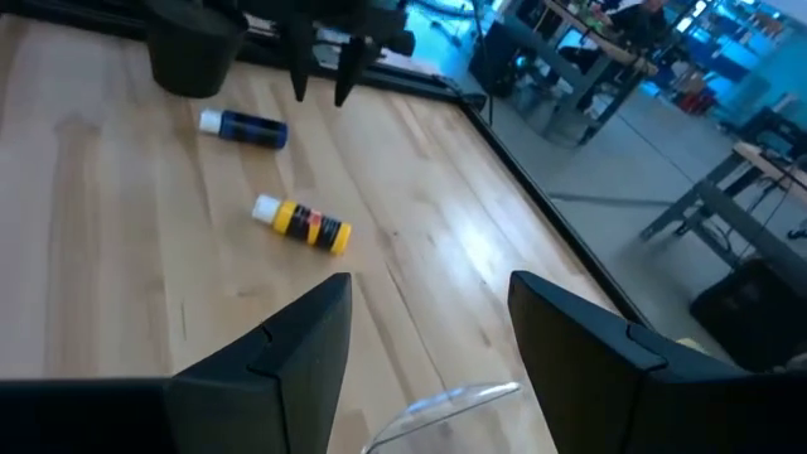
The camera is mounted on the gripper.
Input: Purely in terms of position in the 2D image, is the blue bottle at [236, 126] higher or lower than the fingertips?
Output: higher
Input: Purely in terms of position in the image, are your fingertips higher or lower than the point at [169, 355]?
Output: higher
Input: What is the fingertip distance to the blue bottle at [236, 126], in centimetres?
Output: 44.7
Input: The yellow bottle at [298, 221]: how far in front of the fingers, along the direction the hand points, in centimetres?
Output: 29.7
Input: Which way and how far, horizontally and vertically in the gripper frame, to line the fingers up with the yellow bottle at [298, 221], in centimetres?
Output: left by 11.7; down by 8.9
